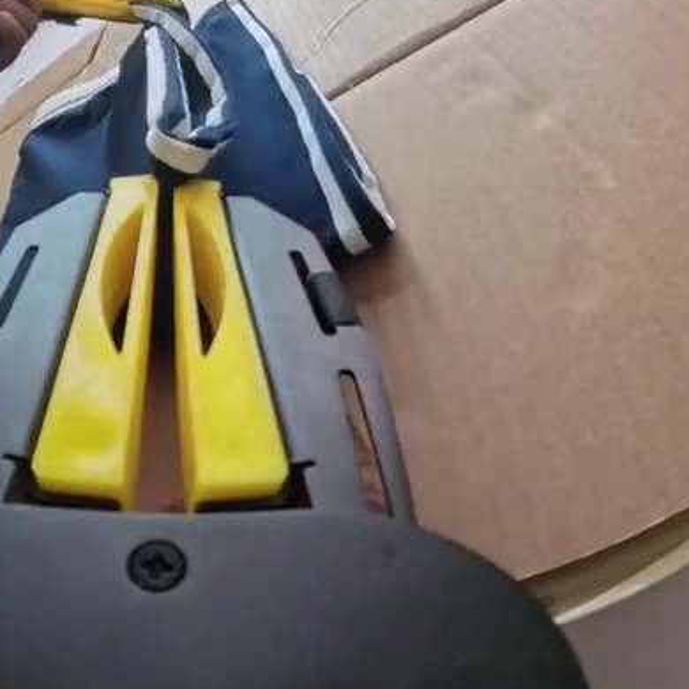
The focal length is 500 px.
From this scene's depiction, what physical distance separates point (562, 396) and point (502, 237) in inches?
4.19

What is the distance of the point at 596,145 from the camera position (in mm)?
302

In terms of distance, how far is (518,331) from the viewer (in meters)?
0.28

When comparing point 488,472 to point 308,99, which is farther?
point 308,99

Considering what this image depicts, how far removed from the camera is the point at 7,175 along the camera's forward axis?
87.0 centimetres

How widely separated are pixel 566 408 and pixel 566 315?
5.1cm

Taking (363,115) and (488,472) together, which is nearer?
(488,472)

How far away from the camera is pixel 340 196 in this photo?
348 mm

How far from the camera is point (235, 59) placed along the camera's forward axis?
20.88 inches

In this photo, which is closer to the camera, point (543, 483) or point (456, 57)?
point (543, 483)

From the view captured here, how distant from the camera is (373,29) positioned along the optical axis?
47.7 centimetres

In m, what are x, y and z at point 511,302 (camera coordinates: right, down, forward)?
(0.096, -0.019, 0.291)

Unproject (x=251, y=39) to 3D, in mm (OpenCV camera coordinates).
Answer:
(-96, -371, 531)

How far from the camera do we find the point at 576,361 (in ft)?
0.85

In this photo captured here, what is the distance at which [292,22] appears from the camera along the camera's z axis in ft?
1.92

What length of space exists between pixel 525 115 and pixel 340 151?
0.472 feet

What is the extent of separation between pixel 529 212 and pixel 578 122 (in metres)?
0.08

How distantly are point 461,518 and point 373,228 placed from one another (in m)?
0.19

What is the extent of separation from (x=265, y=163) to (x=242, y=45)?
0.796 ft

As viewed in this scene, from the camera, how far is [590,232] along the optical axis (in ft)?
0.93

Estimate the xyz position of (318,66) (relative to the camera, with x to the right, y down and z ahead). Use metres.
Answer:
(-0.014, -0.297, 0.491)
